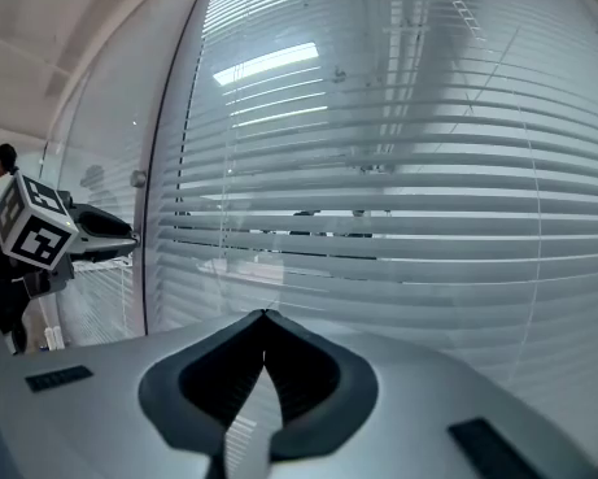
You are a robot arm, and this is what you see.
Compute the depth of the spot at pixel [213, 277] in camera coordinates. About 9.7 in.
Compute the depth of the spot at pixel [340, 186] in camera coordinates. About 7.9 in.
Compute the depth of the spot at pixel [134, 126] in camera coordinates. About 11.7 in.
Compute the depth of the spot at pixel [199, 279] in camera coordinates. About 10.0 in.
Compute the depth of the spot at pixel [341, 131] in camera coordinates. About 7.7 in.
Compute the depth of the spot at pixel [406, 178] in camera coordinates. About 7.1 in.
